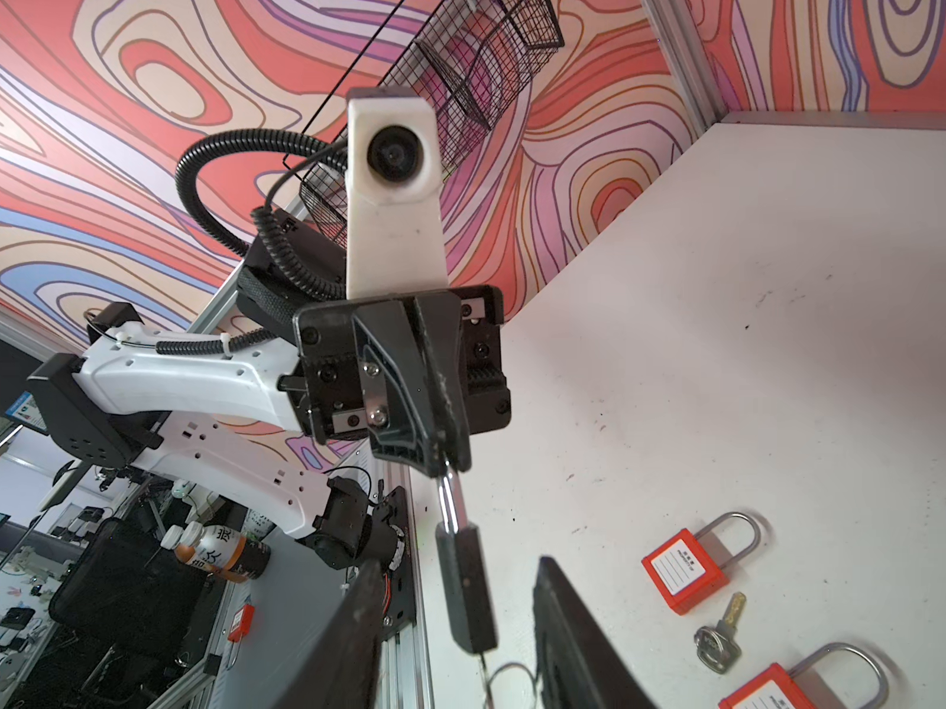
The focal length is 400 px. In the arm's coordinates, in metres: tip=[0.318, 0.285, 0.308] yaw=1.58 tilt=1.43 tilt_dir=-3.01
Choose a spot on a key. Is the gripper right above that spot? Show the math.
Key: at (716, 648)
Going straight down, the gripper lands at: (495, 609)
Error right in the image: about 0.001 m
Error up in the image: about 0.059 m (measured in the arm's xy plane; from this camera angle, the point appears below the landing spot)
Image right, in the arm's axes = (cos(yaw), sin(yaw)) = (cos(1.58), sin(1.58)) = (-0.009, 1.000)
Image up, in the arm's axes = (-sin(yaw), cos(yaw)) = (-1.000, -0.009)
Move = error right * image right + error up * image up = 0.001 * (-0.009, 1.000) + 0.059 * (-1.000, -0.009) = (-0.059, 0.000) m
New position = tip + move = (0.318, 0.285) + (-0.059, 0.000) = (0.259, 0.285) m
Length of the move = sqrt((-0.059)^2 + 0.000^2) = 0.059 m
Lined up (within 0.02 m)? 0.059 >= 0.02, so no
